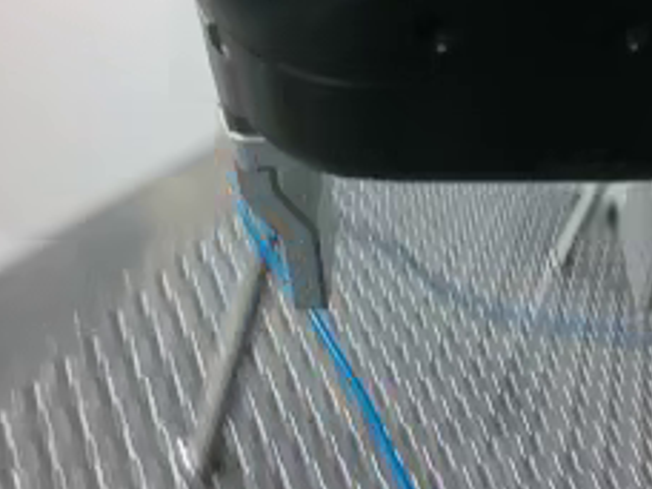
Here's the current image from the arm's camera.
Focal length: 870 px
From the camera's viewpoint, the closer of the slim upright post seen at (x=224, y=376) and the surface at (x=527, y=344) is the slim upright post seen at (x=224, y=376).
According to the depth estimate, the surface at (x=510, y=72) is 82 mm from the camera.
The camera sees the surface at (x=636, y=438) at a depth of 458 mm.
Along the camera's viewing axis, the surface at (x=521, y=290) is 560 mm out.
